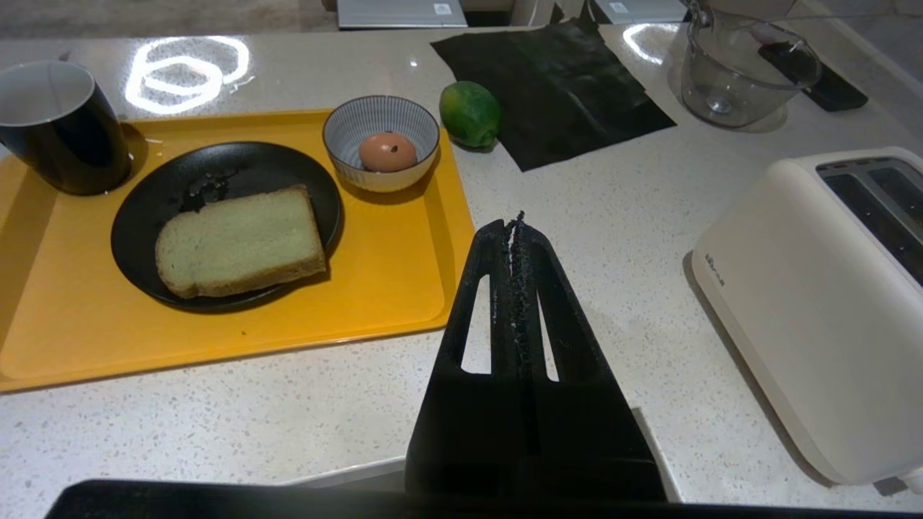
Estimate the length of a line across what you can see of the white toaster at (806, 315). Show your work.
Physical size ≈ 23.7 cm
Edge pixels: (806, 156), (806, 460)
Size in pixels = 460 − 156 = 304 px
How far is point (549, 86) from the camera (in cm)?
64.1
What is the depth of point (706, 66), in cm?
58.7
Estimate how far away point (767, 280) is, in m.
0.371
